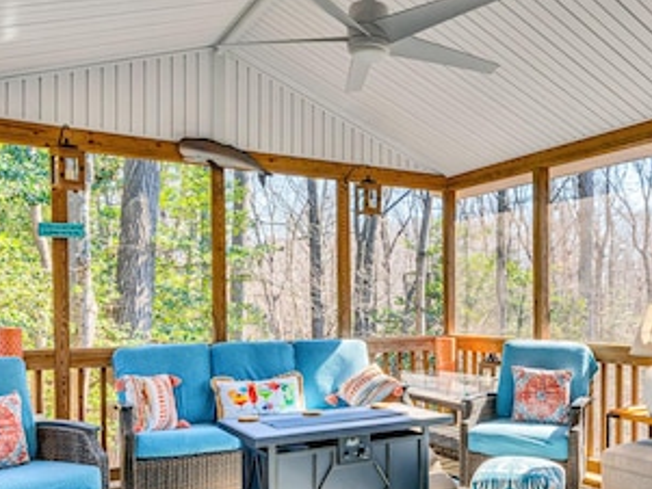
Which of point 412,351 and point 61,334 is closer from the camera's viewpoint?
point 61,334

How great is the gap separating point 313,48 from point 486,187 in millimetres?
2044

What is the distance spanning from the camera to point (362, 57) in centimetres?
370

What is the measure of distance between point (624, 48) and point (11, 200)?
5.17m

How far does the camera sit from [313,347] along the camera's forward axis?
217 inches

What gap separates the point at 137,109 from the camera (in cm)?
564

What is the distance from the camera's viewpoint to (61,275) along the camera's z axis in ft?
17.1

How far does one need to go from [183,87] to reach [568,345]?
3.60m

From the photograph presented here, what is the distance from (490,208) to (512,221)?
33cm

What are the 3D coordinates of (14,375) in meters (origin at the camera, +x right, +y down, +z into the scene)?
(-1.70, 0.75, 4.16)

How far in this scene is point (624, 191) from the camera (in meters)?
5.27

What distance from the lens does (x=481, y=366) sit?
5.93m

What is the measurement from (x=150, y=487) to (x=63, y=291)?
1609mm

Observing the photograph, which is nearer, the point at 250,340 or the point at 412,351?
the point at 250,340

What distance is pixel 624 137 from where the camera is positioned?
15.7 ft

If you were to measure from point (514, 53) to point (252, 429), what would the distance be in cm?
294

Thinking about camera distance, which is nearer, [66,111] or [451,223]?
[66,111]

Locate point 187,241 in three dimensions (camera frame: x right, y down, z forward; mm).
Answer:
(-1130, -8, 6168)

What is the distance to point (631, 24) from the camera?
12.7 feet

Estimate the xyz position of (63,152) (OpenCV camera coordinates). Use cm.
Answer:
(-176, -61, 523)

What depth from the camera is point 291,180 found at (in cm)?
645
